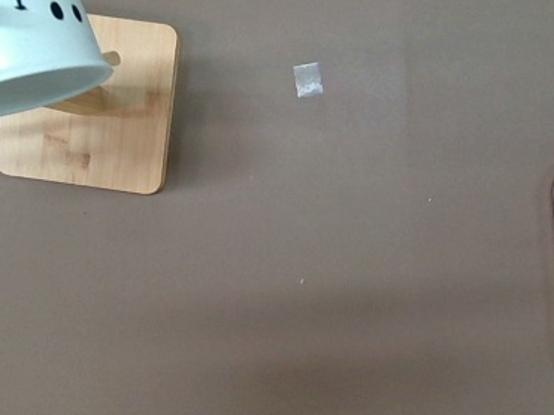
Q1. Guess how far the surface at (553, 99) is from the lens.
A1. 52.2 centimeters

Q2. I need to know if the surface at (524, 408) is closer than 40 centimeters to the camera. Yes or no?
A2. No

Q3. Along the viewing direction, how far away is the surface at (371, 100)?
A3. 54.2 centimeters

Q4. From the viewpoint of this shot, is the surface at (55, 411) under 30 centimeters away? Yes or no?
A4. No

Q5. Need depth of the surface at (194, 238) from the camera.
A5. 56.9 centimeters

